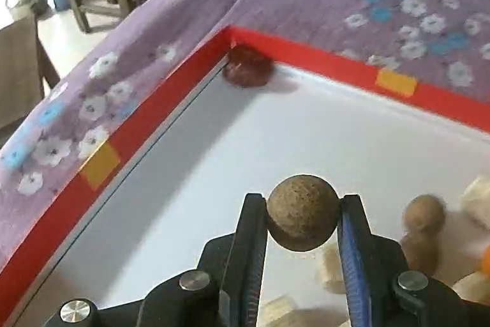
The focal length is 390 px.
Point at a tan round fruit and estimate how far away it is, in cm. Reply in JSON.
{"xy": [303, 205], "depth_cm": 10.9}
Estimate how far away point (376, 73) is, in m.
0.247
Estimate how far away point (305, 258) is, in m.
0.187
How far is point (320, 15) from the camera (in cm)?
32.9
